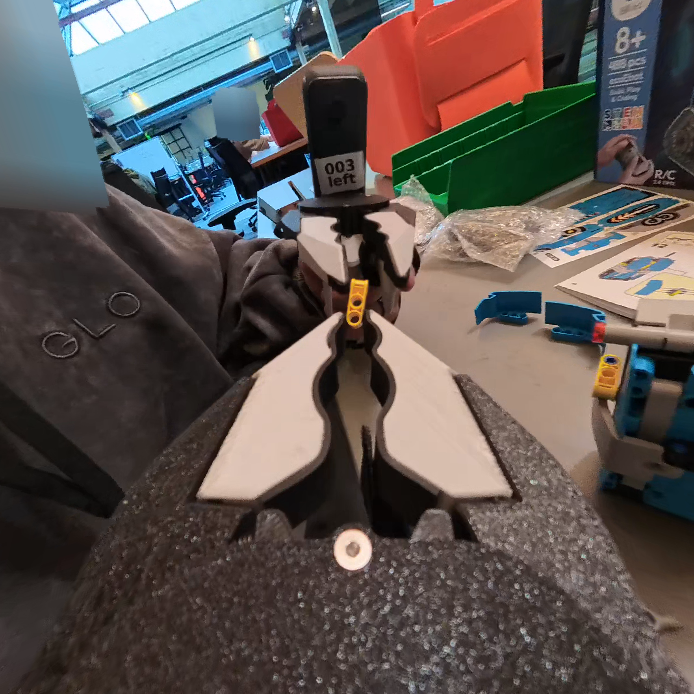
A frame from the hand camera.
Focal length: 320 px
Looking through the camera, the spot at column 362, row 32 is about four hundred ninety-three centimetres away.
The spot at column 237, row 431 lies at roughly eight centimetres from the camera.
Between the spot at column 190, row 216 and the spot at column 537, row 587, the nearer to the camera turns out to be the spot at column 537, row 587.
Of the spot at column 201, row 71 and the spot at column 189, row 393, the camera is farther from the spot at column 201, row 71.
